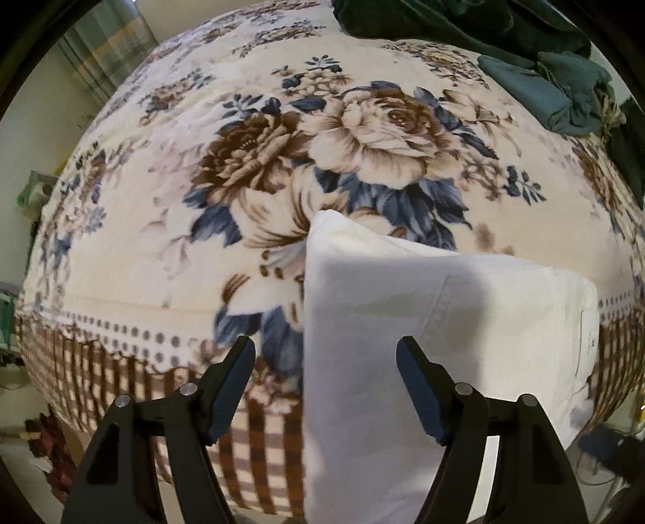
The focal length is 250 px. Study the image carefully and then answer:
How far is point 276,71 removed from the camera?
0.311m

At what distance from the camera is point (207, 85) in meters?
0.326

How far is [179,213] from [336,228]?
0.177 m

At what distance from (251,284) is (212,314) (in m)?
0.044

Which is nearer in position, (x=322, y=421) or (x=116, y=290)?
(x=322, y=421)

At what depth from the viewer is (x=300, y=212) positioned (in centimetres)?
21.5

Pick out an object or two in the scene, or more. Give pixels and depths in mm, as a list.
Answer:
- floral blanket [323, 133]: 246 mm

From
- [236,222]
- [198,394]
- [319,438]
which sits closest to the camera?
[198,394]

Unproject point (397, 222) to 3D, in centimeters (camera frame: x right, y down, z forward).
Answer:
(6.1, -4.2, 20.2)

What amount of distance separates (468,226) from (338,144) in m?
0.157

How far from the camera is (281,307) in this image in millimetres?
190

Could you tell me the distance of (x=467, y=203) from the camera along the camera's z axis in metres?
0.202

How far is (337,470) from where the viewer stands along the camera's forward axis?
0.138m

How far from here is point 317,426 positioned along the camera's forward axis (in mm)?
153

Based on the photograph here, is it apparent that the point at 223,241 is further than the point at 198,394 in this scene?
Yes

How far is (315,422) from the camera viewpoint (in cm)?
15.5

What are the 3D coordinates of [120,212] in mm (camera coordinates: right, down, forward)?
(-283, -81, 243)

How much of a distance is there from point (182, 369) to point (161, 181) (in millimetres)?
232
